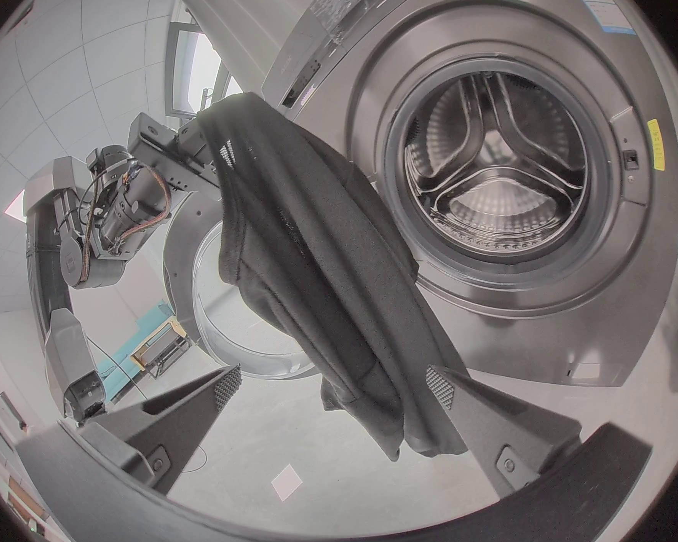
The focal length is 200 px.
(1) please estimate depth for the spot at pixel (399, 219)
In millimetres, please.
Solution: 332mm
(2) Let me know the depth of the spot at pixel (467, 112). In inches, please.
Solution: 13.1in
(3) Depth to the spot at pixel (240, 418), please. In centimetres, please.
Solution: 67.7cm
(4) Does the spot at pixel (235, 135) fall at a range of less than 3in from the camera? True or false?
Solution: False
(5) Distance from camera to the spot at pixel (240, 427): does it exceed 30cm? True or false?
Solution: True
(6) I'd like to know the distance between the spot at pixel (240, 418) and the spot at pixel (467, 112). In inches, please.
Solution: 50.0in
